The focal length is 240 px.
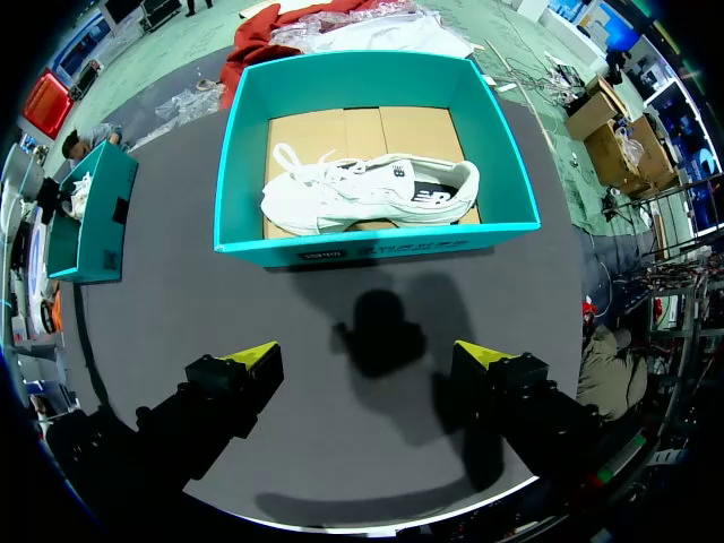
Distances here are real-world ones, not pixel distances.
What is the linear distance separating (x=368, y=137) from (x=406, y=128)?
0.074 metres

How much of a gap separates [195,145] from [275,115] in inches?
7.89

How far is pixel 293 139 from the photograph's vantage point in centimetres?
37.1

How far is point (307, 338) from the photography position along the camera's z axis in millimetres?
338

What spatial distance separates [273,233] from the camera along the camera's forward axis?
0.352 m

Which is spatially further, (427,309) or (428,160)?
(427,309)

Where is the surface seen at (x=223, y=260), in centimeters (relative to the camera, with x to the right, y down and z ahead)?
(-23.4, -0.1, 34.9)

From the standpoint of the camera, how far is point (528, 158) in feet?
1.312

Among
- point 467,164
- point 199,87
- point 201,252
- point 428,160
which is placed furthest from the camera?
point 199,87

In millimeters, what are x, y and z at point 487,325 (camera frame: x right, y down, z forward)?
(202, 106, 350)

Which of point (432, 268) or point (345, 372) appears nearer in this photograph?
point (345, 372)

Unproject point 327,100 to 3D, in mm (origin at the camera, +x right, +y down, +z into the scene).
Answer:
(-66, -287, 355)

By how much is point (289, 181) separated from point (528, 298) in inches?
17.28

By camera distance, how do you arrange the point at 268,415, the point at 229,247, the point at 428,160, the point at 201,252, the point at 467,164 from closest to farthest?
the point at 229,247 < the point at 467,164 < the point at 428,160 < the point at 268,415 < the point at 201,252

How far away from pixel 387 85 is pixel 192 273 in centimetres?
47.0

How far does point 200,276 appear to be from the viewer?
34.3 centimetres

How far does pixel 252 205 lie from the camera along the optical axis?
1.019 feet

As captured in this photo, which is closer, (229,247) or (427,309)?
(229,247)

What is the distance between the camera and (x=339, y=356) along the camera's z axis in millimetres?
336

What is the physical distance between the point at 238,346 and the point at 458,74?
1.931ft

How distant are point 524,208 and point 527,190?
0.025 metres

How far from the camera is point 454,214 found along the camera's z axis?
0.918ft

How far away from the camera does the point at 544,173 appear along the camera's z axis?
398 millimetres
